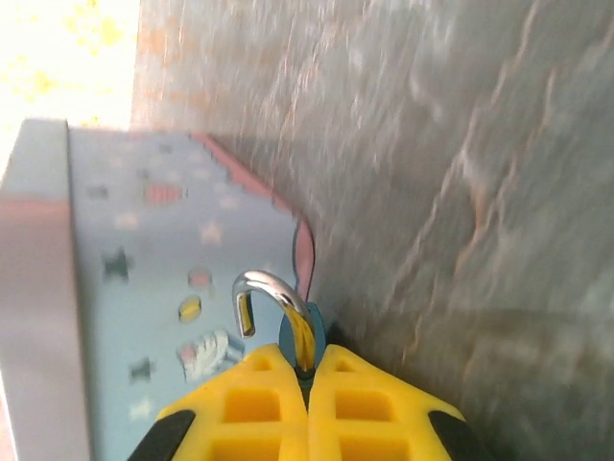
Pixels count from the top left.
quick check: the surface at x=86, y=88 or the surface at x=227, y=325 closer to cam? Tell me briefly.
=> The surface at x=227, y=325.
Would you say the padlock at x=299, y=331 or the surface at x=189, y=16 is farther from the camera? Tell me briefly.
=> The surface at x=189, y=16 is the more distant one.
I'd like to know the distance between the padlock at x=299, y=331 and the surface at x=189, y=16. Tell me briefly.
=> 19.7 centimeters or so.
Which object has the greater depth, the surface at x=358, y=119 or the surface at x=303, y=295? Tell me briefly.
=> The surface at x=303, y=295, by depth.
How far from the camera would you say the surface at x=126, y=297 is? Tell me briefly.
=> Maybe 8.4 centimeters.
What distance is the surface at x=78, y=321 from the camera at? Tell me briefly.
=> Estimated at 7.9 centimeters.
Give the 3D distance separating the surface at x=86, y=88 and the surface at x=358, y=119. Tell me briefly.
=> 43.6 centimeters
